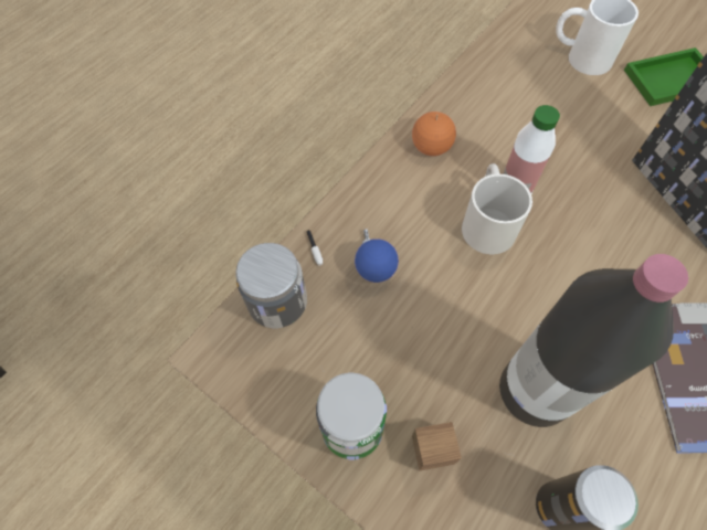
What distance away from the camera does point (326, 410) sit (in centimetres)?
52.6

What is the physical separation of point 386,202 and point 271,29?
1.536 m

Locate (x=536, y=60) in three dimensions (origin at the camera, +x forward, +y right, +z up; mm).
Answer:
(905, 306, 343)

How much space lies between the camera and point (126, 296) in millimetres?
1531

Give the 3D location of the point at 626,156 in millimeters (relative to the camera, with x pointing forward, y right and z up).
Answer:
(809, 409, 163)

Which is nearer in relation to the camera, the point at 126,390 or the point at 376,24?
the point at 126,390

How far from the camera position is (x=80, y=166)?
1.749 meters

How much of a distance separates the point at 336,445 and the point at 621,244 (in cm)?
47.9

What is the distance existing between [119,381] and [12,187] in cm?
78.2

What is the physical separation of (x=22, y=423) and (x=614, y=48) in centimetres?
154.1

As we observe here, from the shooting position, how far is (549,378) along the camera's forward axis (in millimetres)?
505

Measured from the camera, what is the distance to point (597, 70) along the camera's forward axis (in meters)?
0.878

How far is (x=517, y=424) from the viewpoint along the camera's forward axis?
630mm

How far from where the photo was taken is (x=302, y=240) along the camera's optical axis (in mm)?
749

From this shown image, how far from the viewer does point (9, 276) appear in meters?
1.565

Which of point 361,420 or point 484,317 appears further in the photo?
point 484,317

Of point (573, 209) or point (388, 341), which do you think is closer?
point (388, 341)
